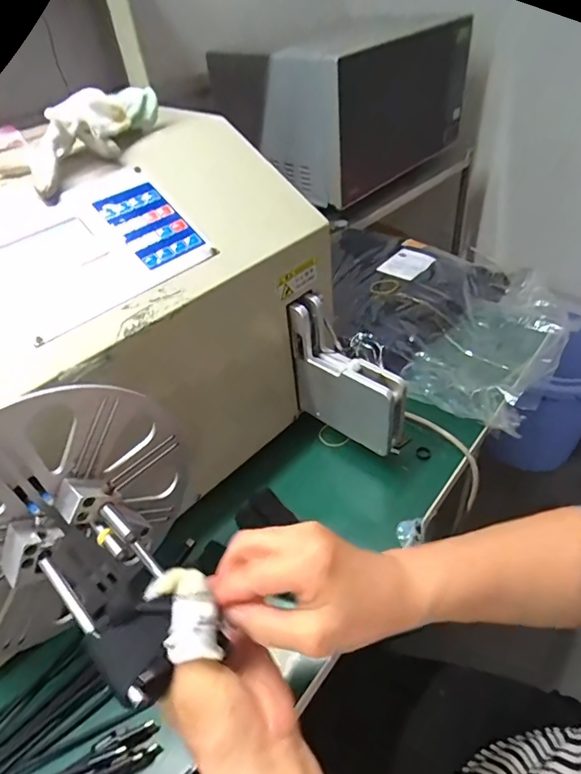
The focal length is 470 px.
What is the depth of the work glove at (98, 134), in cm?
40.0
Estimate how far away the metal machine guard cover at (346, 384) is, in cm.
49.4
